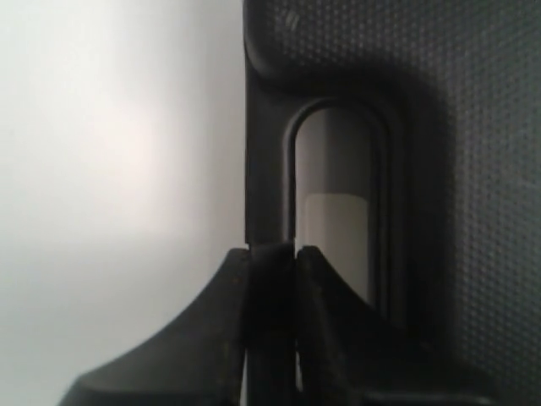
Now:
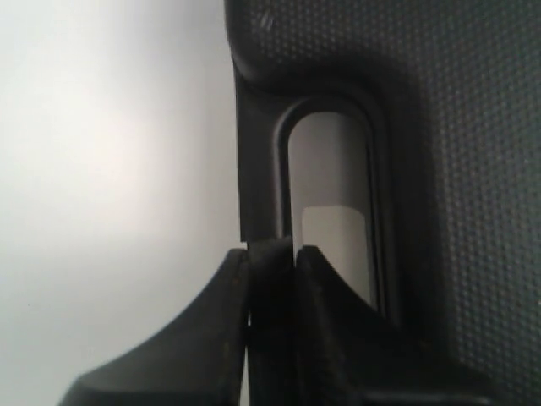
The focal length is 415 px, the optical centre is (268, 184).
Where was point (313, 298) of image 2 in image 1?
on the gripper
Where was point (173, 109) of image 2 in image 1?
out of view
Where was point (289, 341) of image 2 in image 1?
moved
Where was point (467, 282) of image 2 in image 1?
moved
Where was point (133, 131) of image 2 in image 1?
out of view
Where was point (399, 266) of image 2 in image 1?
moved
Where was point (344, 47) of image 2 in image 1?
moved
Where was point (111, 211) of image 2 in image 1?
out of view
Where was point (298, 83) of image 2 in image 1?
moved
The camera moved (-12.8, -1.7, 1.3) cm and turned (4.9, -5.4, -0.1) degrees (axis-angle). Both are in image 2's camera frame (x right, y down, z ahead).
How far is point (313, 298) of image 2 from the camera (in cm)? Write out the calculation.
In image 1: it moves with the camera, so can't triangulate
Depth ≈ 8.8 cm
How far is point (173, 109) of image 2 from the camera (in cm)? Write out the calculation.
In image 1: out of view, so can't triangulate
Depth ≈ 17.7 cm
